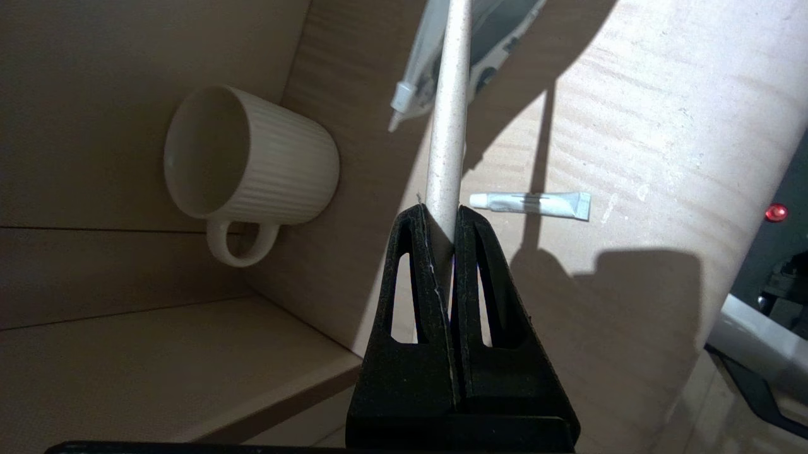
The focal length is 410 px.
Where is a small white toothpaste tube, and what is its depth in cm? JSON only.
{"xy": [531, 205], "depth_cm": 25.9}
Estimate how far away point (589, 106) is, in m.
0.25
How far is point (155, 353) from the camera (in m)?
0.25
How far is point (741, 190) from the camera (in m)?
0.22
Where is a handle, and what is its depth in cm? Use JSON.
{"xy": [448, 126], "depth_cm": 12.2}
